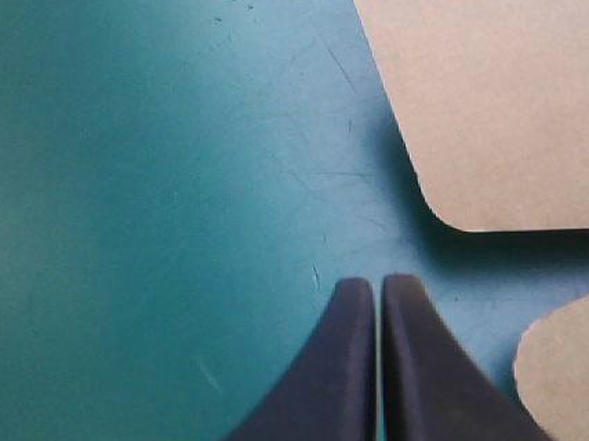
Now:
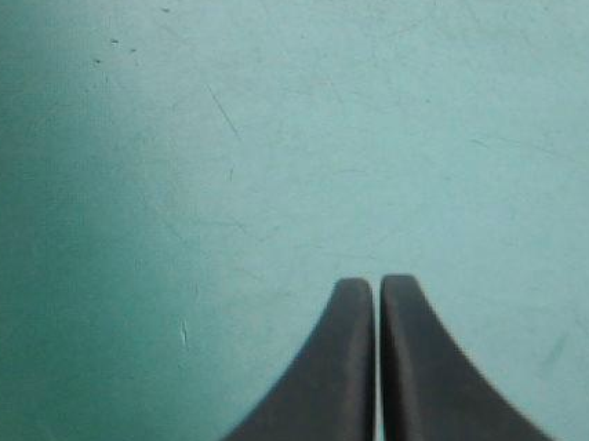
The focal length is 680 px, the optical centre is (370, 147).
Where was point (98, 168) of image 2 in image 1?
[227, 123]
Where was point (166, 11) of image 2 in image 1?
out of view
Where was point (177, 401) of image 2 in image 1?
hidden
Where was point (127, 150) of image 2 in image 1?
[252, 105]
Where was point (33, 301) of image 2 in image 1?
[180, 247]
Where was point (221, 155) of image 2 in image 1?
[339, 107]
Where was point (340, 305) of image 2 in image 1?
on the gripper
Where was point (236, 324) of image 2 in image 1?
[363, 269]
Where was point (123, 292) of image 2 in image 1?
[258, 239]
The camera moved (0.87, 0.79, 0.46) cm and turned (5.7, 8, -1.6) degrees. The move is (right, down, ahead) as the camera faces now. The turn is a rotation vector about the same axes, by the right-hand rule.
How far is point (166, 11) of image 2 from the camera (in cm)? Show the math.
In image 1: out of view, so can't triangulate
Estimated depth ≈ 34.2 cm
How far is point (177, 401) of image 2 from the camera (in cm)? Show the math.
In image 1: hidden, so can't triangulate
Estimated depth ≈ 25.1 cm
